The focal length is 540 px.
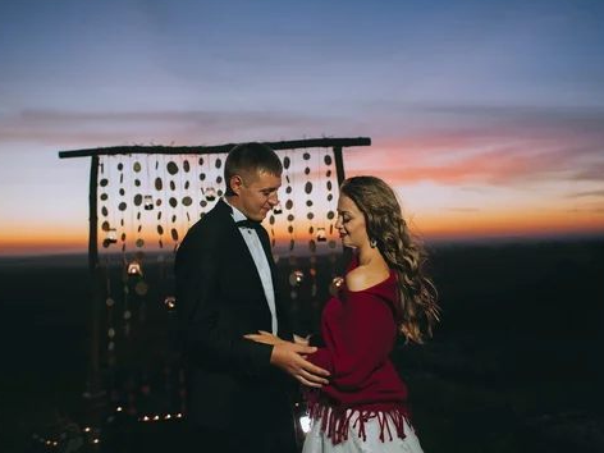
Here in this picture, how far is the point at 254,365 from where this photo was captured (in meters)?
2.66

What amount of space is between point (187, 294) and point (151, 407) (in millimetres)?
7894

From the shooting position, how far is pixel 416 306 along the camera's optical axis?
2911mm

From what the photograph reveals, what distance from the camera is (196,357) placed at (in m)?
2.80

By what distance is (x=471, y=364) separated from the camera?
17.0 meters

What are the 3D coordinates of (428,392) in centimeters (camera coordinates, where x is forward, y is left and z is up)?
(1218, -286, -376)

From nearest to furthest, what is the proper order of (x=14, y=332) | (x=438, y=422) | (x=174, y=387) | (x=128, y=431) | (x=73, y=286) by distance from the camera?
(x=128, y=431)
(x=438, y=422)
(x=174, y=387)
(x=14, y=332)
(x=73, y=286)

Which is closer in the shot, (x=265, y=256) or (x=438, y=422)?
(x=265, y=256)

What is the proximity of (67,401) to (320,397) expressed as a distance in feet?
32.5

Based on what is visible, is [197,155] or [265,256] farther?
[197,155]

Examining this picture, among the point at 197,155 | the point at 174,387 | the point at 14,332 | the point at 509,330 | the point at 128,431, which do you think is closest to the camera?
the point at 197,155

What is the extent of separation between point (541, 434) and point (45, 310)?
48.6 m

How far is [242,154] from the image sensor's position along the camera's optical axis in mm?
2950

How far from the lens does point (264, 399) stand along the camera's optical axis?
9.47ft

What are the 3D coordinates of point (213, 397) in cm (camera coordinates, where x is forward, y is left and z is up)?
(281, 46, -89)

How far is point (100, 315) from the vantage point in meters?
6.67

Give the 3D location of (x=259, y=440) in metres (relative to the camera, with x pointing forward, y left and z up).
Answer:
(2.83, 0.23, -1.13)

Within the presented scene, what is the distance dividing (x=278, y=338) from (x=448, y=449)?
532cm

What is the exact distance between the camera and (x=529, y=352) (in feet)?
62.3

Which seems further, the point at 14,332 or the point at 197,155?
the point at 14,332

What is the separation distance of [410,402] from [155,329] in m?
18.7

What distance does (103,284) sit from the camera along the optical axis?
6.73 meters

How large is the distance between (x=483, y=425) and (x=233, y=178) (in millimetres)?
7601
